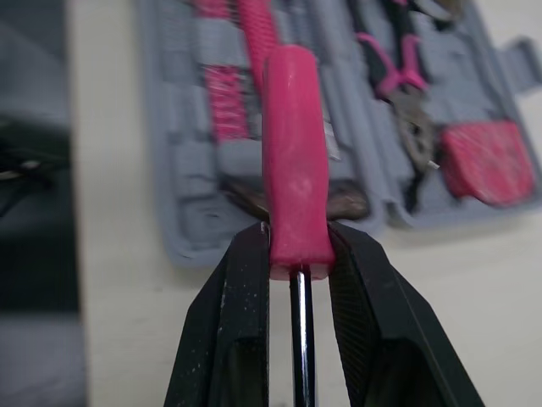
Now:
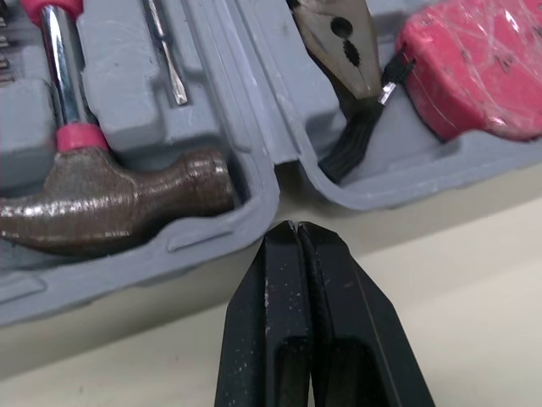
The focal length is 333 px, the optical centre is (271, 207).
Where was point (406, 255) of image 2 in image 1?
[429, 252]
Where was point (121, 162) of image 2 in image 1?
hidden
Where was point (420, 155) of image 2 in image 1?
[443, 203]
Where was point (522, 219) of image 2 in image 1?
[485, 242]
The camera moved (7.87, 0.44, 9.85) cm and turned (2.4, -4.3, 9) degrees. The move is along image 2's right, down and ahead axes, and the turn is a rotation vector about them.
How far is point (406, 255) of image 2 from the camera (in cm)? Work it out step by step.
Match in image 1: (429, 252)
Lens distortion: small
Corrected for the turn = (429, 252) rotated by (-2.4, 4.3, -9) degrees = (468, 240)
Shift in x = 468 − 406 = 62 px
Pixels from centre = 468 − 271 = 197 px
Depth = (focal length × move right − pixels from centre × move ahead) ÷ shift = (333 × 7.87 − 197 × 9.85) ÷ 62 = (2620.71 − 1940.45) ÷ 62 = 680.26 ÷ 62 = 11.0 cm
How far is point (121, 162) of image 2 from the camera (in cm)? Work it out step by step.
Match in image 1: hidden, so can't triangulate
Depth by eye ≈ 9.4 cm
